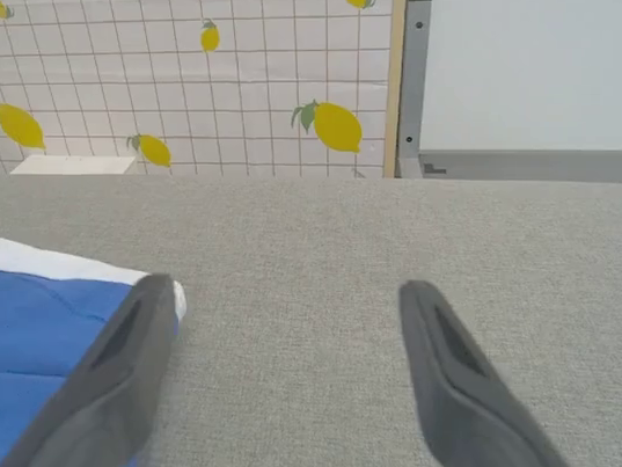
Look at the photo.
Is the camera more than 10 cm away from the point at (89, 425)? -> No.
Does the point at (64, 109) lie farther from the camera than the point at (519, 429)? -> Yes.
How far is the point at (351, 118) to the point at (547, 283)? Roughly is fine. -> 66 cm.
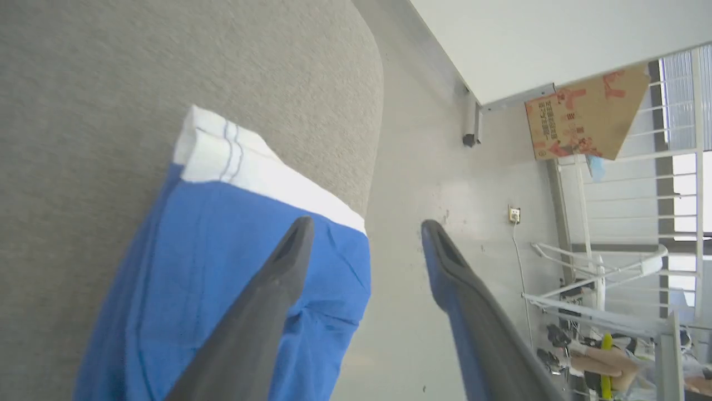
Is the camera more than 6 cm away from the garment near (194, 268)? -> Yes.
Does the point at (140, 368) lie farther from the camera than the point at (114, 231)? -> No.
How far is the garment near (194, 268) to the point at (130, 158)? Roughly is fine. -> 7 cm.
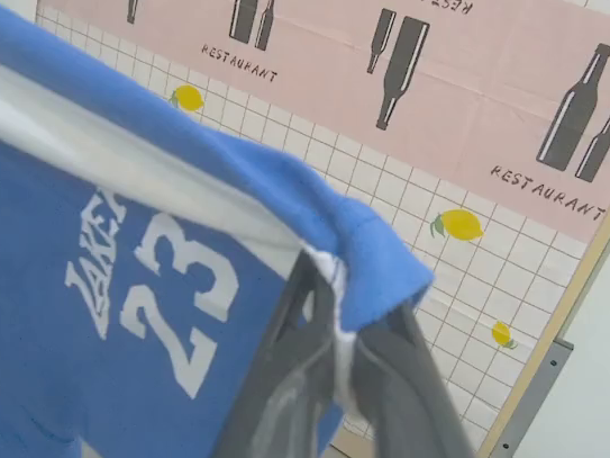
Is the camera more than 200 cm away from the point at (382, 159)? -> No.
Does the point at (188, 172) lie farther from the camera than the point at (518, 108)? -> No.
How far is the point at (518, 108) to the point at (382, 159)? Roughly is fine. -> 23 cm.
